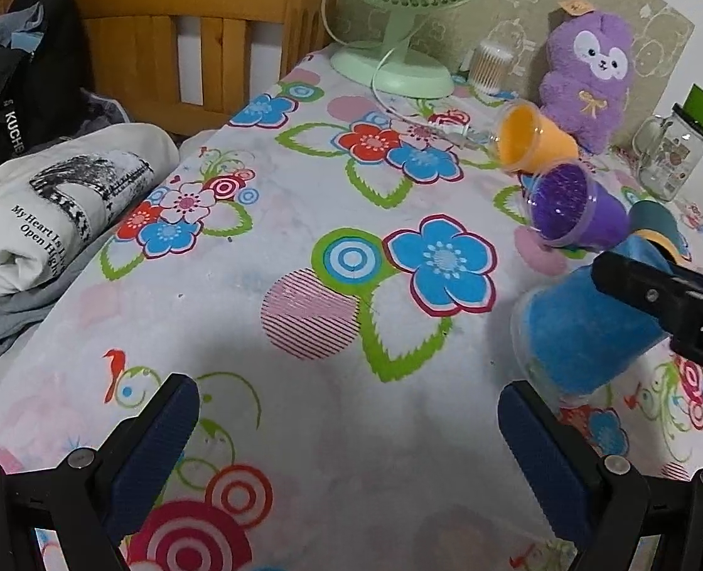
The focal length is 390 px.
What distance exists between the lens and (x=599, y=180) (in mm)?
414

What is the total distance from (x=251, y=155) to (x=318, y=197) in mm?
77

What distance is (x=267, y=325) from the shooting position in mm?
211

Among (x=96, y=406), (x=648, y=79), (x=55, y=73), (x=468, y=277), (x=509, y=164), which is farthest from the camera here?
(x=55, y=73)

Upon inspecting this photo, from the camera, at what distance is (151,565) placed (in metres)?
0.120

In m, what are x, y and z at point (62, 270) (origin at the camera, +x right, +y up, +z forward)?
(-0.300, 0.012, 0.319)

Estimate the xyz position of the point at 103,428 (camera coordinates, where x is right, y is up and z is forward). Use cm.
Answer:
(-12.2, -7.3, 15.4)

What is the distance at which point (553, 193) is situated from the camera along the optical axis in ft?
0.988

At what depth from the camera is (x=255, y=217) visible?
0.260 m

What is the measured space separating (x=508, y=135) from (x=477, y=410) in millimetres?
297

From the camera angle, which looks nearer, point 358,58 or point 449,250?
point 449,250

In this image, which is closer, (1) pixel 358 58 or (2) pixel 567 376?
(2) pixel 567 376

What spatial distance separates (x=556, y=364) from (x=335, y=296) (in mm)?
131

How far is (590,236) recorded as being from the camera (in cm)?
26.9

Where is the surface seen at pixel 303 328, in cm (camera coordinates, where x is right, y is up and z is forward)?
(-2.7, -2.4, 21.4)

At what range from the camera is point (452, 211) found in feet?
0.991

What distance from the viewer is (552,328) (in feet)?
0.574

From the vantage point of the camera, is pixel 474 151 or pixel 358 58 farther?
pixel 358 58

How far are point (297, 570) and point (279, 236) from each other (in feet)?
0.653

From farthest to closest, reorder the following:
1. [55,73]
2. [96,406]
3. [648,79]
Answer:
[55,73] → [648,79] → [96,406]

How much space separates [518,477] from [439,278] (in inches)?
5.42

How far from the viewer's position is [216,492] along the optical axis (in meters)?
0.151

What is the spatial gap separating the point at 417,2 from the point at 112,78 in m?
0.685
